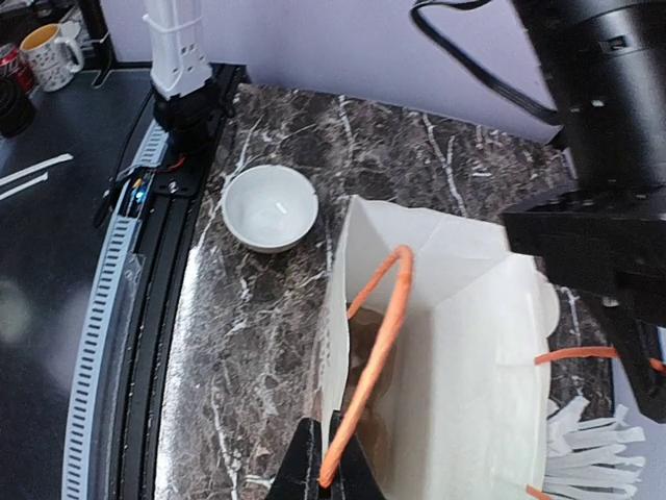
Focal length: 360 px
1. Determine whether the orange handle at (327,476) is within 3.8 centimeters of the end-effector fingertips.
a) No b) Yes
b)
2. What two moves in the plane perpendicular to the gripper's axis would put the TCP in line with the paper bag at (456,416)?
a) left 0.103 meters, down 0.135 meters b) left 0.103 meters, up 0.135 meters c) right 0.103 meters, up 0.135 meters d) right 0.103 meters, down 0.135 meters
d)
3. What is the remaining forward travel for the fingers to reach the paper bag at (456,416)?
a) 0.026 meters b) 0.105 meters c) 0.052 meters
b)
